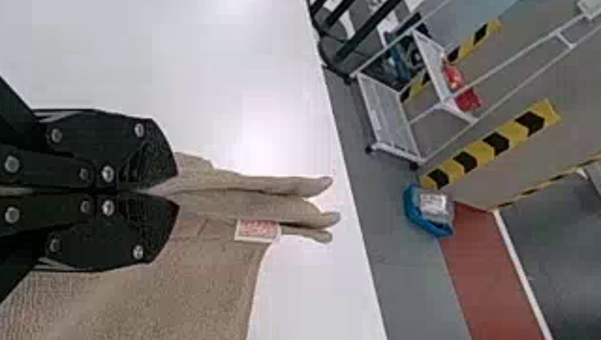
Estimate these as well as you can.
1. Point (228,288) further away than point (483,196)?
No
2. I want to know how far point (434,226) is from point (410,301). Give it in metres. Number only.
0.5
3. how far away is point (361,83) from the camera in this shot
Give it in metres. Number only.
2.5
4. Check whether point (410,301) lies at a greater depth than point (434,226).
No
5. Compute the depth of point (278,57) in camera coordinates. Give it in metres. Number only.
0.6
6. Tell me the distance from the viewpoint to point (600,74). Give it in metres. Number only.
1.8
